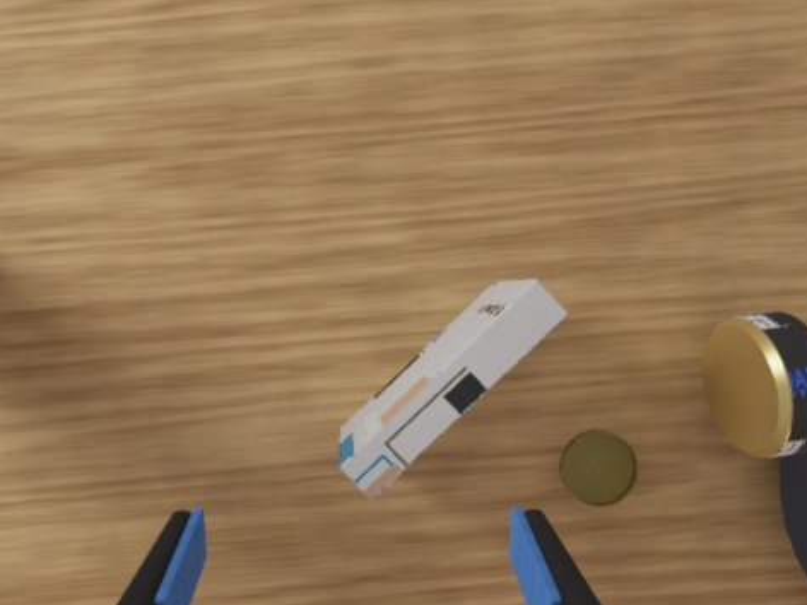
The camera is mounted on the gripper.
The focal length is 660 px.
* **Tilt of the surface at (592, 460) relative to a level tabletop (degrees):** 0
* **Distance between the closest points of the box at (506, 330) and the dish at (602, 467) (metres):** 0.088
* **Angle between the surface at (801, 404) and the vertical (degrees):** 85
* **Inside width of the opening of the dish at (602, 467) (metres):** 0.049
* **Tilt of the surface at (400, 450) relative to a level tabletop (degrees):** 0
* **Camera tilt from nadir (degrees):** 5
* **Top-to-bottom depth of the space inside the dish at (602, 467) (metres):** 0.006
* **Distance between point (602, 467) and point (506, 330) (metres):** 0.163
